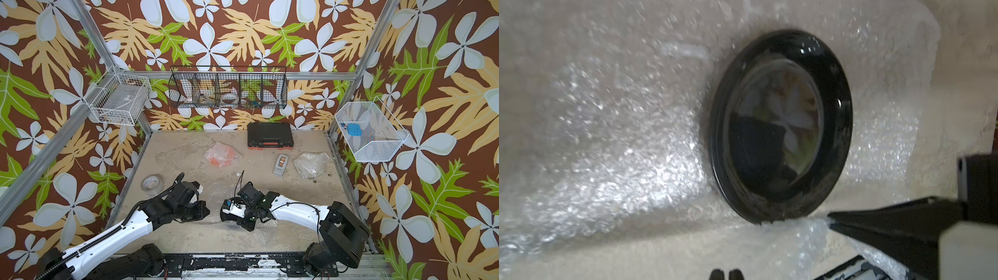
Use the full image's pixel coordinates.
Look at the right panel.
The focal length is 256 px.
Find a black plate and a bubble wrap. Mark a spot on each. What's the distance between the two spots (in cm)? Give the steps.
Black plate: pixel (781, 124), depth ≈ 22.1 cm
Bubble wrap: pixel (619, 112), depth ≈ 16.3 cm
Offset in the image plane ≈ 11.6 cm
Depth offset = 22.1 − 16.3 = 5.8 cm
Distance = √(offset in the image plane² + depth offset²) = √(11.6² + 5.8²) = 13.0 cm
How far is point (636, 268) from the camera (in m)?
0.182
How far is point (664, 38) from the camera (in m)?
0.171
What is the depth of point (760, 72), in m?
0.200
